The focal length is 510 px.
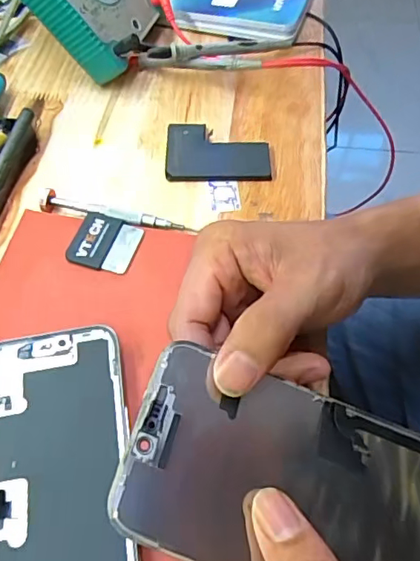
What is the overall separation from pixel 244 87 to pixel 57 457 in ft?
1.044

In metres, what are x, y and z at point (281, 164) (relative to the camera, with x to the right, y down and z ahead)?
(0.052, -0.086, 0.376)

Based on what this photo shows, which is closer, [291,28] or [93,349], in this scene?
[93,349]

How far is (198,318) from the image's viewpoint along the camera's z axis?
0.228 meters

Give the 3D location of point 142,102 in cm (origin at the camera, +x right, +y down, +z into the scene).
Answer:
(-5.6, -14.7, 41.0)

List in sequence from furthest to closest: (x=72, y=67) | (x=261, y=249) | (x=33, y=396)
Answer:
1. (x=72, y=67)
2. (x=33, y=396)
3. (x=261, y=249)

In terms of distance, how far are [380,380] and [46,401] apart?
1.026 feet

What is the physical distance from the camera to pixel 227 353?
0.214 m

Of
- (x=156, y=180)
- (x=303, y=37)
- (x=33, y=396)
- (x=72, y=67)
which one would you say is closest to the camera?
(x=33, y=396)

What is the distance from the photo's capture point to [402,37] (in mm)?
1792

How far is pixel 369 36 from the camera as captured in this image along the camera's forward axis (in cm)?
175.3

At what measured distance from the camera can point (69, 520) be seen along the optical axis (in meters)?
0.245

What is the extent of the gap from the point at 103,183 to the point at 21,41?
20.3cm

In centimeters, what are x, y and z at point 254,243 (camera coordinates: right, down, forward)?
(2.0, -1.7, 23.5)

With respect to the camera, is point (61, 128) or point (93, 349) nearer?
point (93, 349)

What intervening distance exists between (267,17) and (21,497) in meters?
0.409

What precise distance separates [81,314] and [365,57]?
5.692 feet

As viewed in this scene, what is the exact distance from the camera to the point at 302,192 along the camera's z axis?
0.364 m

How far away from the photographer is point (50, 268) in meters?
0.318

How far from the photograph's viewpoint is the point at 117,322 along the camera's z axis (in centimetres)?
30.2

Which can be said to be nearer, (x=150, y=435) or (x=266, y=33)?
(x=150, y=435)

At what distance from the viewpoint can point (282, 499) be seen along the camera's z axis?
20.0cm

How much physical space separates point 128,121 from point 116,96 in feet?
0.109
